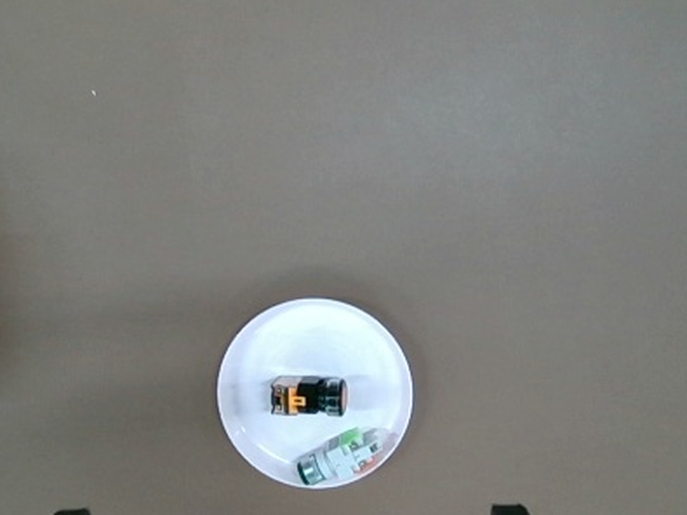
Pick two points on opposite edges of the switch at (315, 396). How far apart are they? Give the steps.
True size ≈ 7.2 cm
Opposite edges: (270, 396), (346, 396)
Size in the image = 346 - 270 = 76 px
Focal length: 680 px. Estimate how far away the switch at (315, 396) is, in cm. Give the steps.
Distance = focal length × true size / size in the image = 680 × 7.2 / 76 = 64.4 cm
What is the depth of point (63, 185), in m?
0.637
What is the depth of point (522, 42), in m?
0.606
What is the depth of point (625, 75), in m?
0.607
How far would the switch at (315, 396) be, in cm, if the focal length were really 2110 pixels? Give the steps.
Distance = focal length × true size / size in the image = 2110 × 7.2 / 76 = 199.9 cm
